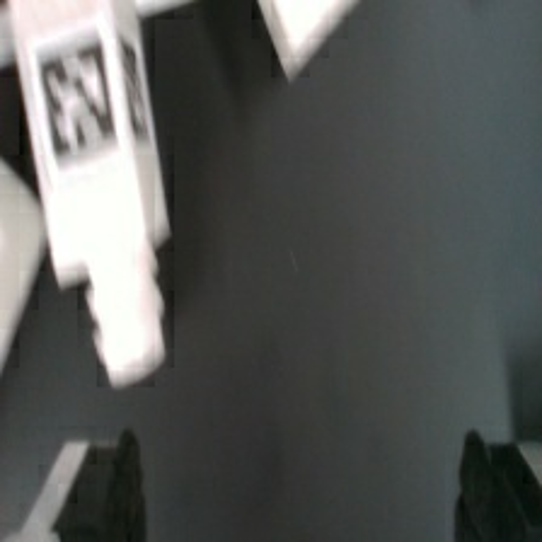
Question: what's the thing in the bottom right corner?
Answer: a dark gripper fingertip

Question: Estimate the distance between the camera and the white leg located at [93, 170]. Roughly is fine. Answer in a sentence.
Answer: That's 122 millimeters.

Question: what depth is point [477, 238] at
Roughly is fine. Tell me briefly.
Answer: 162 millimeters.

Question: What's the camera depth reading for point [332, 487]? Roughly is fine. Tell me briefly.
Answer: Somewhere near 169 millimeters.

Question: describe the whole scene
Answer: A blurry, close view of a mostly bare dark grey surface, with dark gripper fingertips poking in at the two bottom corners. At the upper left is a white blocky part with black-and-white square markers and a narrower ridged end. Other white pieces are cut off by the top and left edges.

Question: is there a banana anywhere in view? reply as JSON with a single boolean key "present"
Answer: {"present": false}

